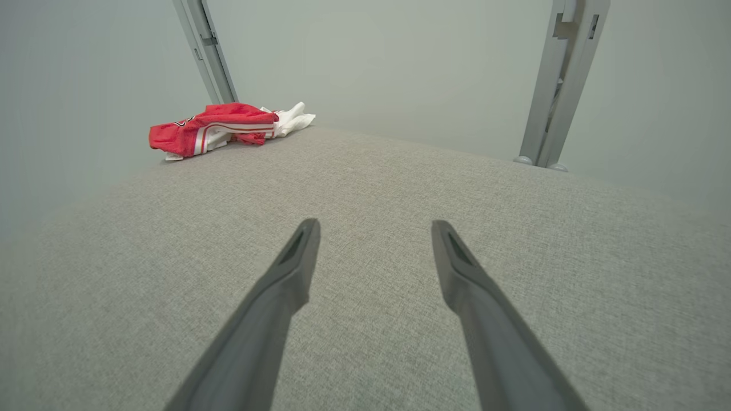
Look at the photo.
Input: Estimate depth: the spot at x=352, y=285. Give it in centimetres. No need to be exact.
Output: 20cm
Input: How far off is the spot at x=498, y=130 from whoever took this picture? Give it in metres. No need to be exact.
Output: 0.60m
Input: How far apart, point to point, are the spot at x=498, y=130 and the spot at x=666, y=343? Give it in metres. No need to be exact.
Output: 0.53m
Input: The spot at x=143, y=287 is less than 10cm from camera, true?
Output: No
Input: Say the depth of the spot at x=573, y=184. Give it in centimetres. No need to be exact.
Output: 29cm
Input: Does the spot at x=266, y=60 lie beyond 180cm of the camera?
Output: No
